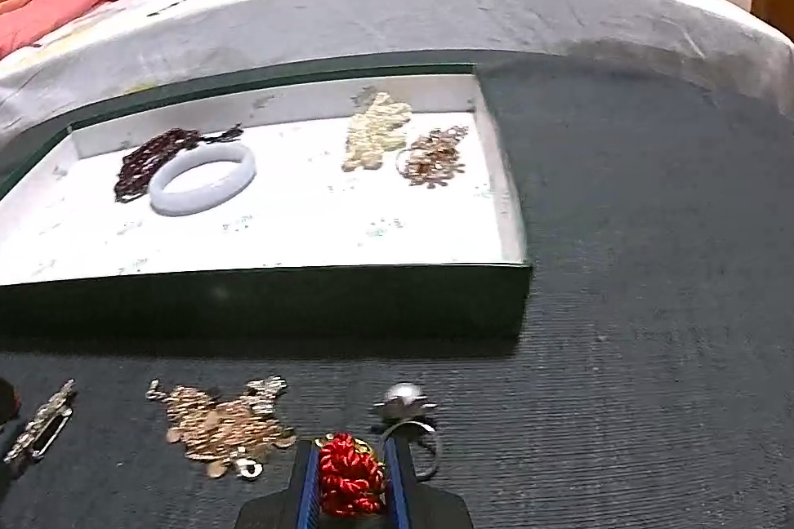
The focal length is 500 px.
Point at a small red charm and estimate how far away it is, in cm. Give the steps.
Location: (353, 482)
Edges: (351, 434), (351, 517)
Apparent span = 517 − 434 = 83 px
Physical span ≈ 2.0 cm
Distance = focal length × physical span / apparent span = 500 × 2.0 / 83 = 12.0 cm
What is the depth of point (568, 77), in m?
0.385
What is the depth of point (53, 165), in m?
0.337
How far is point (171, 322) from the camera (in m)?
0.191
